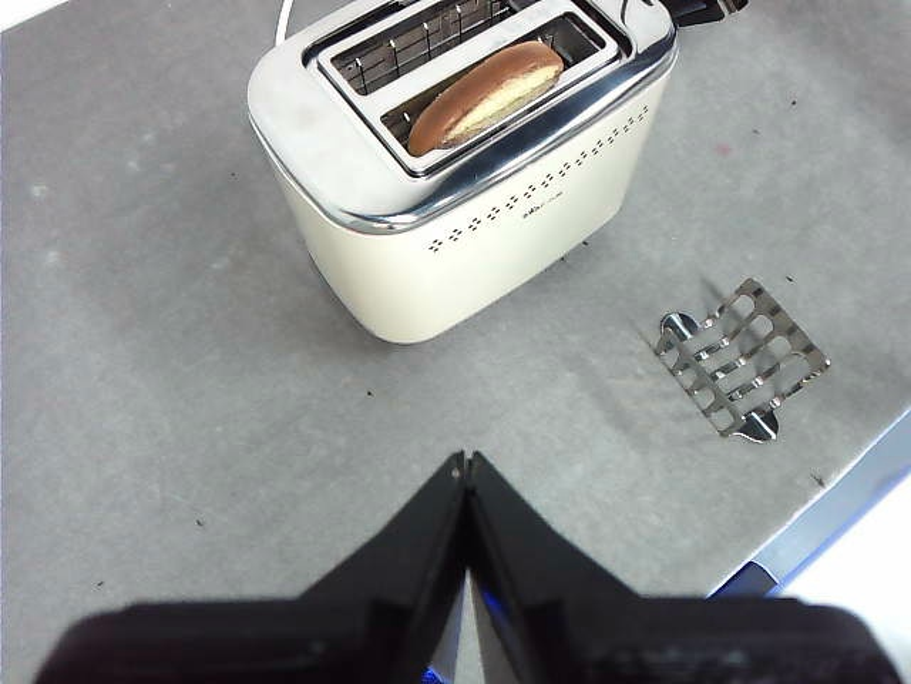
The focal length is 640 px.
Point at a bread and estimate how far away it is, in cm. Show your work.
Position in the image: (523, 70)
Endpoints: (409, 146), (553, 50)
Span in the image = sqrt((553 - 409)^2 + (146 - 50)^2) = 173 px
Physical span: about 10.3 cm
Distance = focal length * physical span / span in the image = 640 * 10.3 / 173 = 38.1 cm
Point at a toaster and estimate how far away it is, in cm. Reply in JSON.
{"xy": [419, 241], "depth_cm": 35.7}
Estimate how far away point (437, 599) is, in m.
0.089
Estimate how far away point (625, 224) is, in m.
0.548
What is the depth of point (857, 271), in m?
0.529
